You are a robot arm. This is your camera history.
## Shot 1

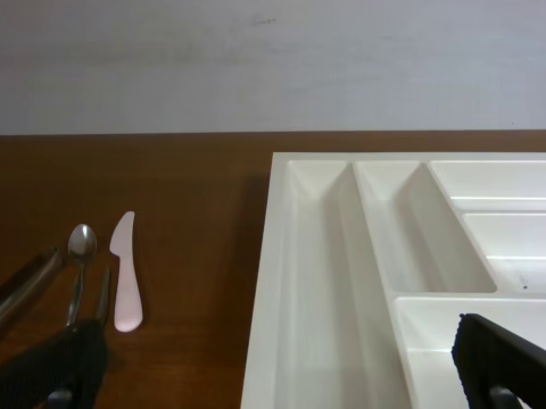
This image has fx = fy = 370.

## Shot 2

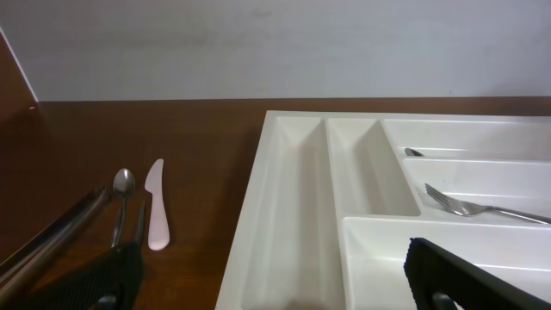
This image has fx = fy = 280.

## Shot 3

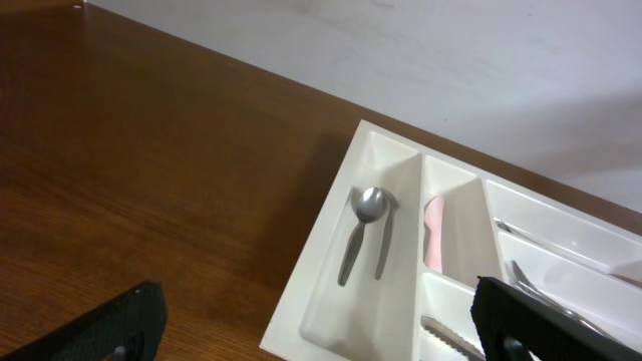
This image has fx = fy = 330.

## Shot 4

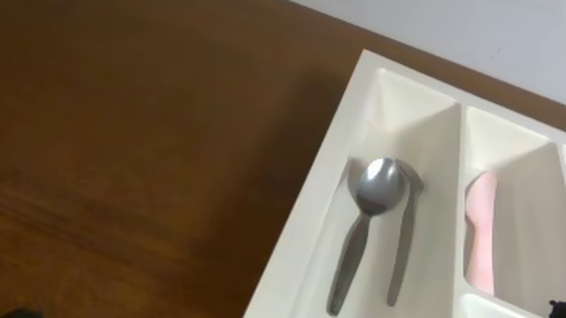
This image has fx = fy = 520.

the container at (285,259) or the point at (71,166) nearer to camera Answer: container at (285,259)
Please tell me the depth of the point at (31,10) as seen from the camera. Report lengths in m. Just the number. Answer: 0.440
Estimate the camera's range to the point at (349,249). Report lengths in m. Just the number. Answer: 0.330
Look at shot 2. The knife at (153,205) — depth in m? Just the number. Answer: 0.341
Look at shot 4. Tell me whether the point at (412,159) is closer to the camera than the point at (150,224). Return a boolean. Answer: False
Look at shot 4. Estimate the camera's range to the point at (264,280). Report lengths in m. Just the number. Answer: 0.191
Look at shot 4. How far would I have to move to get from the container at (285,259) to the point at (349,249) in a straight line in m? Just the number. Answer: 0.137
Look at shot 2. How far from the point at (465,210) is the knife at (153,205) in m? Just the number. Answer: 0.376
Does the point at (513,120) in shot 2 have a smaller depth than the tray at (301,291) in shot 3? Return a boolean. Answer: False
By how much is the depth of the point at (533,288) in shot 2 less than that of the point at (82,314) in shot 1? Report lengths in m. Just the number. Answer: 0.062
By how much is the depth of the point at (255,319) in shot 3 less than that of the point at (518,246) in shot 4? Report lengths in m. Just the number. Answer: 0.095
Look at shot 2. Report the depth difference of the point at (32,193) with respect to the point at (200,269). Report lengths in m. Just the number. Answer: 0.095
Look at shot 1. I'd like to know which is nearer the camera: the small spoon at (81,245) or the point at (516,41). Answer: small spoon at (81,245)
